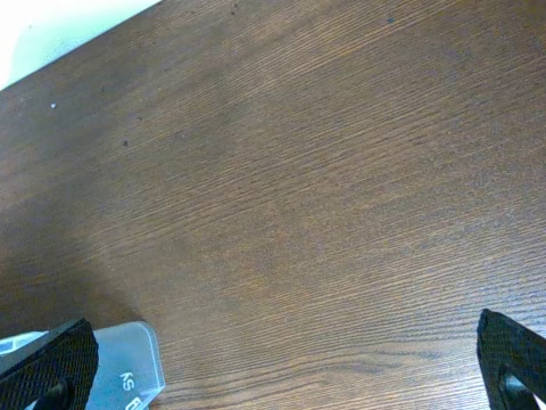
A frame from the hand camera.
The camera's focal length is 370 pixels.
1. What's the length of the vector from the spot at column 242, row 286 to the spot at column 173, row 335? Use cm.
Roughly 8.9 centimeters in a straight line.
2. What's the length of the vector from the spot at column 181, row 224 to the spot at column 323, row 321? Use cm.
Roughly 16.7 centimeters in a straight line.
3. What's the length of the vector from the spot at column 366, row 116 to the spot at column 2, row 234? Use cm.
Roughly 43.6 centimeters in a straight line.
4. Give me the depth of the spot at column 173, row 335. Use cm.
Its depth is about 36.6 centimeters.
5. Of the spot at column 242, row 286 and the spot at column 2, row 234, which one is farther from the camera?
The more distant is the spot at column 2, row 234.
